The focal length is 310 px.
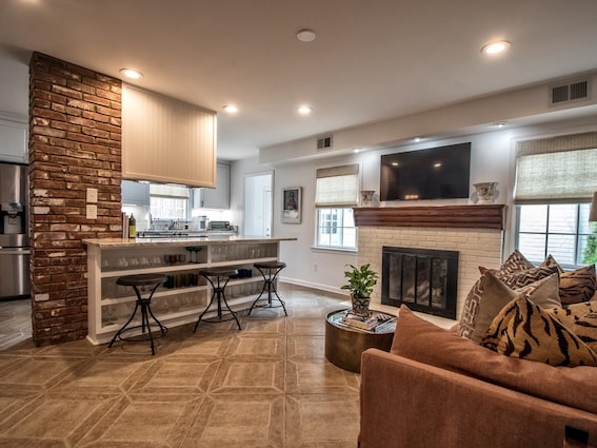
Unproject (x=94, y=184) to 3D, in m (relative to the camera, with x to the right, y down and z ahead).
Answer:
(-2.02, -0.38, 3.07)

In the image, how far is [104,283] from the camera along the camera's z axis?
9.97 feet

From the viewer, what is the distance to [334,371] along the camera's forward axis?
99.4 inches

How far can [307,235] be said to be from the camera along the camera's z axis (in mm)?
5756

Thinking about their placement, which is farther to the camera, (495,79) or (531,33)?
(495,79)

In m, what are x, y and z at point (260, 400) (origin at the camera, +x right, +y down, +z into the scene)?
(-0.26, 1.19, 2.11)

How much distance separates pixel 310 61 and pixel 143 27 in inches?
52.5

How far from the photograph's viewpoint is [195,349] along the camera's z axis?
2872 millimetres

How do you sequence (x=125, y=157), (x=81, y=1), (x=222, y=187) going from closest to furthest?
1. (x=81, y=1)
2. (x=125, y=157)
3. (x=222, y=187)

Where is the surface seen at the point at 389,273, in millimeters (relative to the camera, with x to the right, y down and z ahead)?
(1299, 710, 4508)

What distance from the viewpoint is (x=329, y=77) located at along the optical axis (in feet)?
10.1

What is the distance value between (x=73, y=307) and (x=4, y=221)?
244 cm

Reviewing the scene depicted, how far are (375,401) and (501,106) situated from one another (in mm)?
3427

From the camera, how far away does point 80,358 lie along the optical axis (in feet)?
8.53

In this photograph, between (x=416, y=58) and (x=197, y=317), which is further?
(x=197, y=317)

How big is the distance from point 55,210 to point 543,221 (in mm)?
4962

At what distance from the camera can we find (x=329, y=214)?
5.55m

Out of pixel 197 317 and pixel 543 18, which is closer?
pixel 543 18

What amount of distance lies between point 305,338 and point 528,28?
314 centimetres

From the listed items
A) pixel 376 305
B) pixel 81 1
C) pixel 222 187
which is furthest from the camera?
pixel 222 187

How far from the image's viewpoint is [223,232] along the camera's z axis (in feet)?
22.3

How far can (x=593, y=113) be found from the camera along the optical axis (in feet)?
9.98

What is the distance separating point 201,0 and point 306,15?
27.3 inches
